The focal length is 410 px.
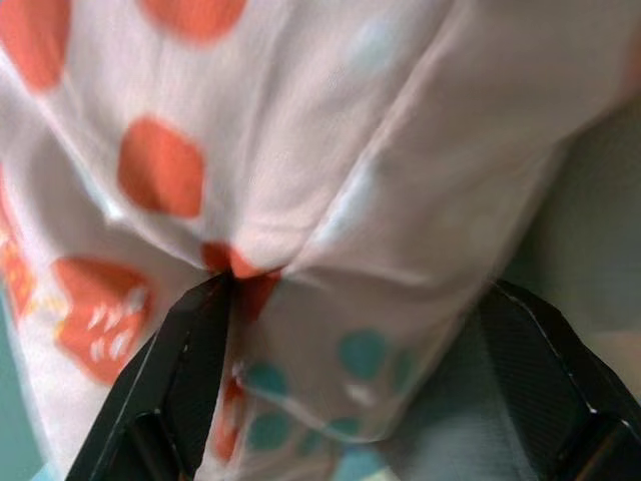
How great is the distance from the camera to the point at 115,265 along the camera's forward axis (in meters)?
0.098

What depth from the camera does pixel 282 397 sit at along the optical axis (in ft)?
0.345

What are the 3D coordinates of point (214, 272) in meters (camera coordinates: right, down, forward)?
(-0.025, 0.009, 0.097)

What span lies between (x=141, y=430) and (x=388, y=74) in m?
0.069

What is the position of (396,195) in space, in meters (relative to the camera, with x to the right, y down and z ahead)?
(0.013, -0.007, 0.068)

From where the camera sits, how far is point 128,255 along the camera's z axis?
9.9 centimetres

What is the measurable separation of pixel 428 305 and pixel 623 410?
3.8cm

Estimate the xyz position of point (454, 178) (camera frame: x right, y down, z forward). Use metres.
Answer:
(0.023, -0.010, 0.071)

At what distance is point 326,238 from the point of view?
75 millimetres

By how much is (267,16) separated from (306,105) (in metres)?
0.014

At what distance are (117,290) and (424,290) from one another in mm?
72

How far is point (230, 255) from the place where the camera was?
0.300ft

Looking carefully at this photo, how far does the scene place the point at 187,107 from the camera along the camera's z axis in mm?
77

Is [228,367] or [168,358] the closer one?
[168,358]

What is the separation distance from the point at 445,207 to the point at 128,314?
7.7 centimetres

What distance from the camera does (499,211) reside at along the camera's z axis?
82mm

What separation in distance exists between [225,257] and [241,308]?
0.013 m

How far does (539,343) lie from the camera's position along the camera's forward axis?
8.0 centimetres

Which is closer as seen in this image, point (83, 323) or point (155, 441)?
point (155, 441)

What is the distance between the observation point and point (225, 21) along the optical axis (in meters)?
0.063

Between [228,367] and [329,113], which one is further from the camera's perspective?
[228,367]
